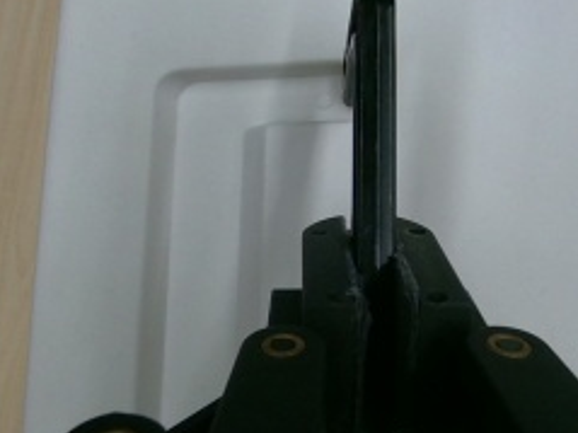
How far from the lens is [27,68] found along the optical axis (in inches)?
13.26

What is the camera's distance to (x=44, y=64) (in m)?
0.335

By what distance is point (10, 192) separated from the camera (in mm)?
327

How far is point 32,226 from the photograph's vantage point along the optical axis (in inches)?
12.66

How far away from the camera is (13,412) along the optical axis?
30.7cm

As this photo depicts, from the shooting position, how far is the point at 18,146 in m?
0.330

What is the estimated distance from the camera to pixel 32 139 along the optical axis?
1.080 feet

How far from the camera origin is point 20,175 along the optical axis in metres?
0.327
